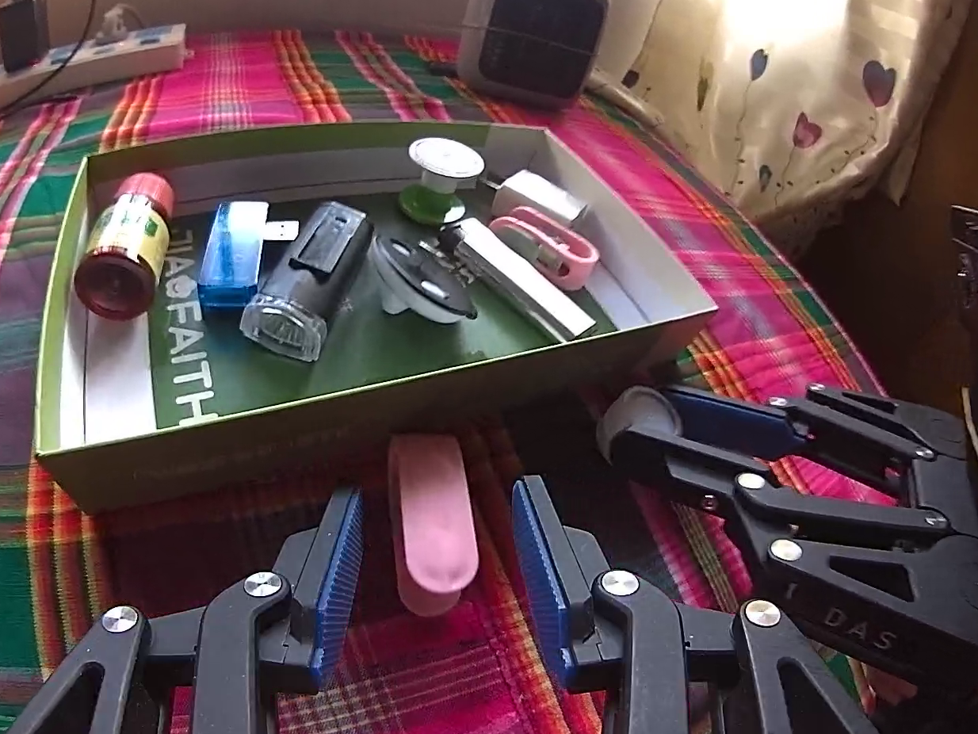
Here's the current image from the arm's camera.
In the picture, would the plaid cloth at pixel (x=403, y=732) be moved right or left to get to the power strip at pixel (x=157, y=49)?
left
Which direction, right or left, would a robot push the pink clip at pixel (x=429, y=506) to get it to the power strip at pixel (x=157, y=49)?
left
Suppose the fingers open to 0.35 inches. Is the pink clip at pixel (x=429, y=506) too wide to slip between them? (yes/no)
Yes
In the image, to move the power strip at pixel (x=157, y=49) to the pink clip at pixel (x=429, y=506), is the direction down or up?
down
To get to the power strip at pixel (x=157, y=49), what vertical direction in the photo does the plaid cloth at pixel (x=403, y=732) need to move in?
up
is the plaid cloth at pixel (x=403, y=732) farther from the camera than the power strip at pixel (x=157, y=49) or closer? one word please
closer
